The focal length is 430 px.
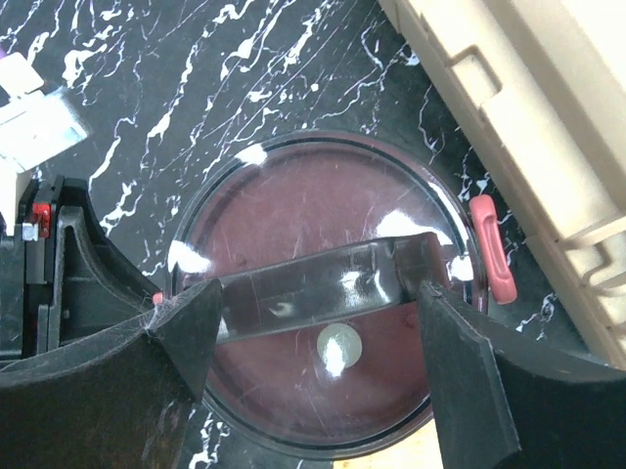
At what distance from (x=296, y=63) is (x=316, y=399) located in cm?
30.5

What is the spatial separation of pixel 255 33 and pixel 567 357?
0.401 metres

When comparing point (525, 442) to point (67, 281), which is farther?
point (67, 281)

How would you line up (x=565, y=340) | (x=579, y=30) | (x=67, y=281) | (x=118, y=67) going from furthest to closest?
(x=118, y=67)
(x=565, y=340)
(x=67, y=281)
(x=579, y=30)

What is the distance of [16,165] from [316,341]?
17.2 centimetres

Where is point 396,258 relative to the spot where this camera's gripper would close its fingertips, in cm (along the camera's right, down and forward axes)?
(2.9, -1.1, 0.3)

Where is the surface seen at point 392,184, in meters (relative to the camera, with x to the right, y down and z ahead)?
(0.035, -0.022, 0.186)

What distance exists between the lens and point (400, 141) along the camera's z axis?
0.359 meters

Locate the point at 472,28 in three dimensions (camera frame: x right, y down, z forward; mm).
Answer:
(65, -84, 169)

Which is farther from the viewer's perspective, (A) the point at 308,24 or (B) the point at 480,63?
(A) the point at 308,24

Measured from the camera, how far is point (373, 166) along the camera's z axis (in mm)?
188

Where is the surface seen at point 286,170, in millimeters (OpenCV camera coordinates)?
(-12, -30, 198)

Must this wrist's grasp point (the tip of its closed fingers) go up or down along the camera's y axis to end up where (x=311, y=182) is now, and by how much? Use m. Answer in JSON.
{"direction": "up", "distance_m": 0.043}

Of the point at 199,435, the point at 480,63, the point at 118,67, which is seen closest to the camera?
the point at 480,63

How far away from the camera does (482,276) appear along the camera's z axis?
174 mm

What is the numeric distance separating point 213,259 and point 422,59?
0.246 metres

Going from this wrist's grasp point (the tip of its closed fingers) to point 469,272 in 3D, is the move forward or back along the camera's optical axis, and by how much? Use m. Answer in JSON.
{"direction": "forward", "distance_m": 0.024}

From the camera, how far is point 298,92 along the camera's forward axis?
38.6 cm

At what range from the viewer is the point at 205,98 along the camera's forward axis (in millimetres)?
410

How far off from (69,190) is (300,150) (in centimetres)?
16.5

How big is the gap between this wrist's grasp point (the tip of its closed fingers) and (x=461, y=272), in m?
0.066

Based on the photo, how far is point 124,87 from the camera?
434mm

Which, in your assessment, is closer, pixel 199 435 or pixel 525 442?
pixel 525 442

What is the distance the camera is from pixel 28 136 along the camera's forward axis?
8.54 inches

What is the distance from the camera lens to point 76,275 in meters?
0.249

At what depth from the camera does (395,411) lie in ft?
0.598

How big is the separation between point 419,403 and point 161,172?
330 millimetres
